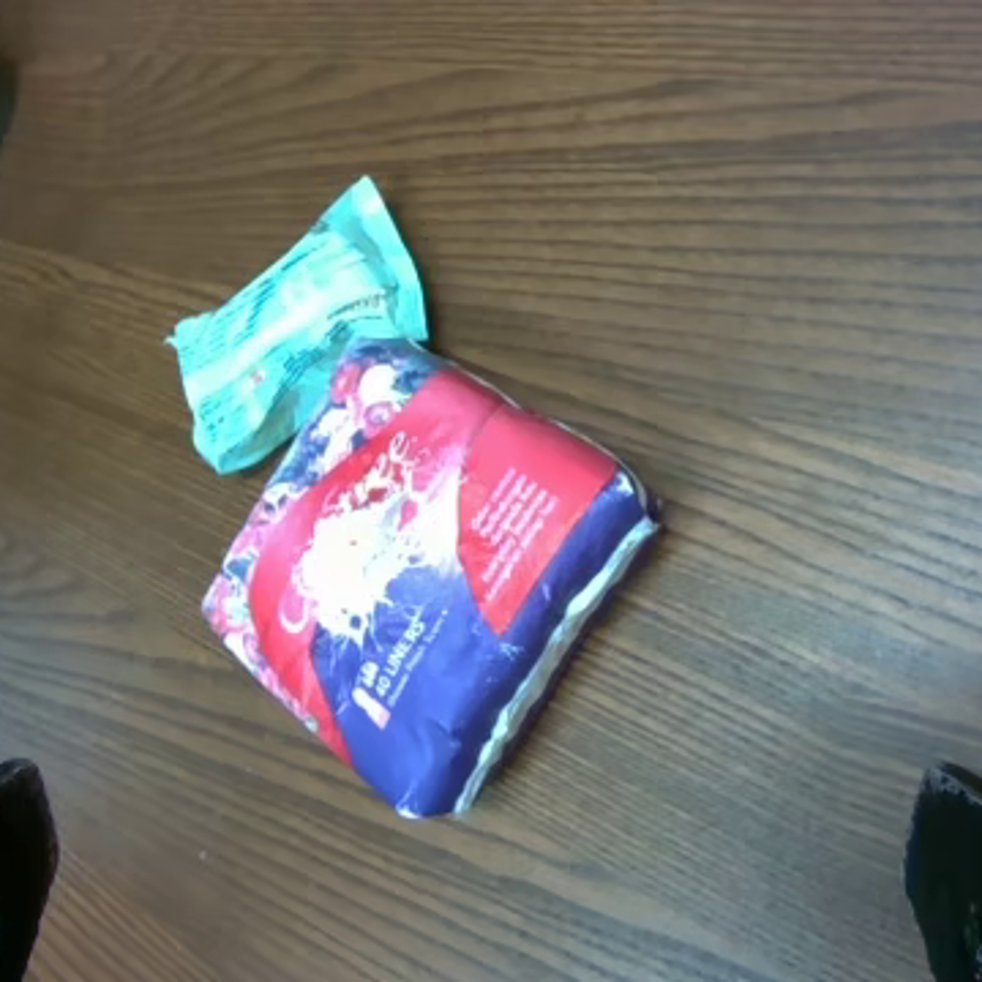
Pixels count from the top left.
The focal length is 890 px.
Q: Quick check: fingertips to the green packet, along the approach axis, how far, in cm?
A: 28.6
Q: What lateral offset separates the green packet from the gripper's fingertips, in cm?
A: left: 5.9
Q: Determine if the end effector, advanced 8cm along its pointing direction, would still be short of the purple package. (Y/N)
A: Y
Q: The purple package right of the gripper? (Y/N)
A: N
